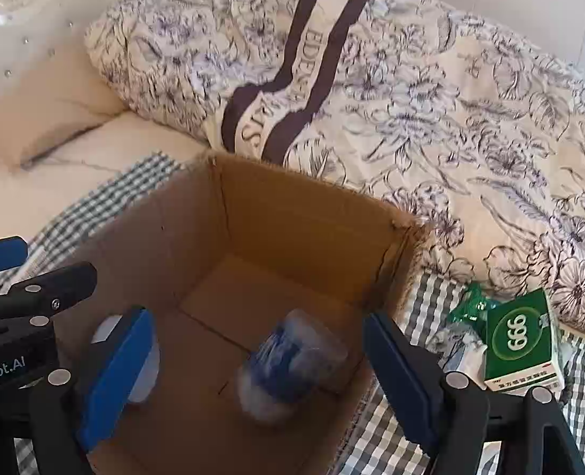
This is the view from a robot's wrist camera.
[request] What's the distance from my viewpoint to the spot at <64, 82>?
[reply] roughly 61.7cm
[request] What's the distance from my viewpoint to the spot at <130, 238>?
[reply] roughly 26.5cm
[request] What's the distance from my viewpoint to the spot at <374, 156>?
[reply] roughly 45.4cm
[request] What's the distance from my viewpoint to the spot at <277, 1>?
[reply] roughly 59.1cm
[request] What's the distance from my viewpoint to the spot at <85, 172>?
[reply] roughly 53.4cm
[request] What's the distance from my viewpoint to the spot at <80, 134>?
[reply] roughly 64.8cm
